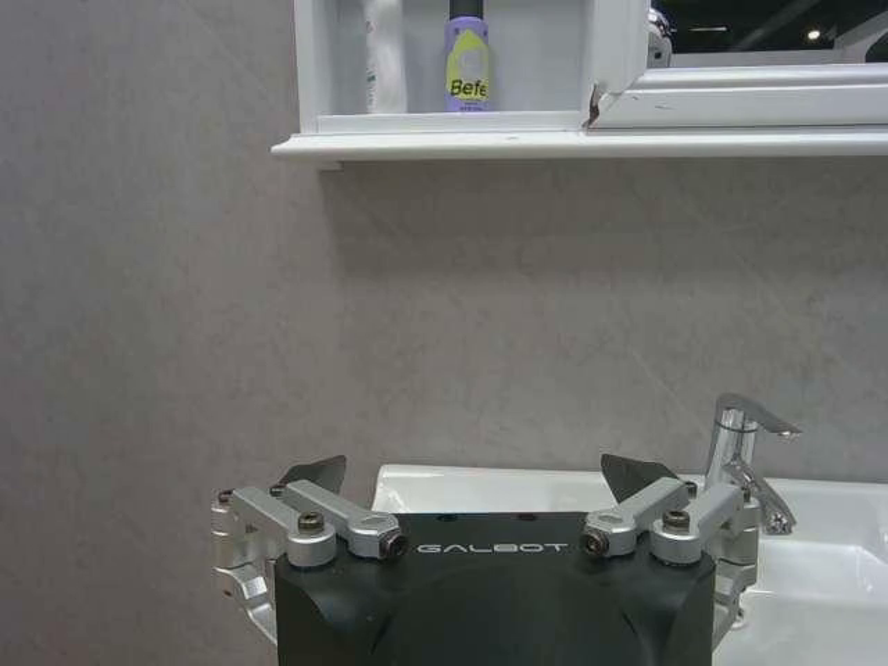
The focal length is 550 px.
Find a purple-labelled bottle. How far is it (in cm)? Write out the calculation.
Location: (469, 58)
Opposite edges: (445, 55), (489, 56)
Size in the image = √((489 - 445)² + (56 - 55)²) = 44 px
Actual size ≈ 4.4 cm
Distance from the camera = focal length · actual size / size in the image = 550 · 4.4 / 44 = 55.0 cm
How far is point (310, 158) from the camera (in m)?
0.52
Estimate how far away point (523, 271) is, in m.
0.63
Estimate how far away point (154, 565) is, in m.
0.78
